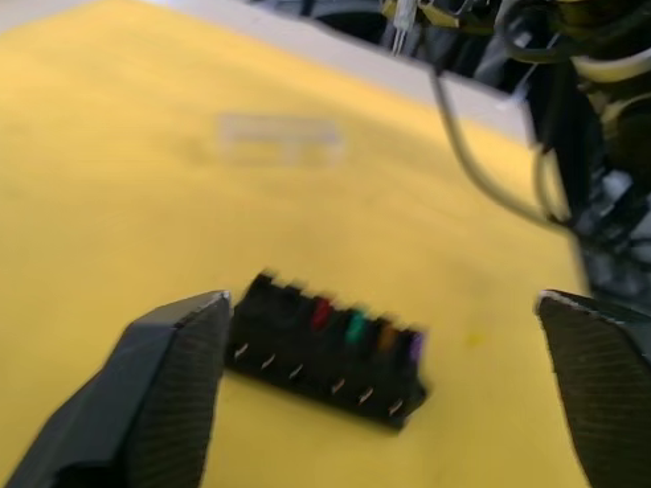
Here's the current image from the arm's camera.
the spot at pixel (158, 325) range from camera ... 0.076 meters.
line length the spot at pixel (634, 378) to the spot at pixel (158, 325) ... 0.066 meters.
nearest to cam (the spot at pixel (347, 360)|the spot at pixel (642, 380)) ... The spot at pixel (642, 380).
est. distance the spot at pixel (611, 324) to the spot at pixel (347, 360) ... 0.163 meters.
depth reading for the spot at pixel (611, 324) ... 0.075 meters.
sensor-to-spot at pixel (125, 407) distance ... 0.061 meters.
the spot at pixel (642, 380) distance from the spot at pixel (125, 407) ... 0.065 meters.
